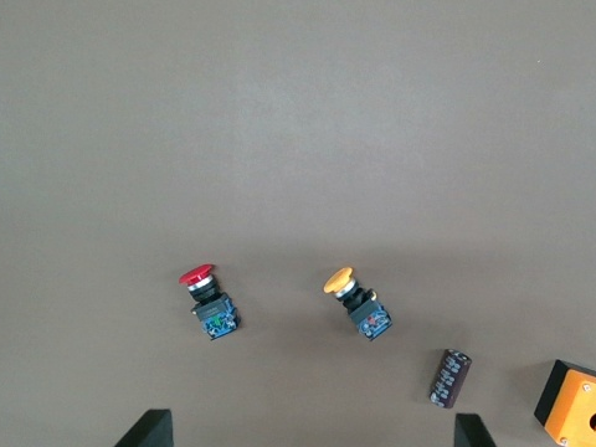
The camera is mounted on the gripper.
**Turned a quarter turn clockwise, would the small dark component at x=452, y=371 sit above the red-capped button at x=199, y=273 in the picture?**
no

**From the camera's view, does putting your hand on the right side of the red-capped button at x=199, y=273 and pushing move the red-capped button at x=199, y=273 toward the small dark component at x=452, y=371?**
no

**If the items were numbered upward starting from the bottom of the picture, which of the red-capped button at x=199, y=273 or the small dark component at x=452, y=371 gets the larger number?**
the red-capped button

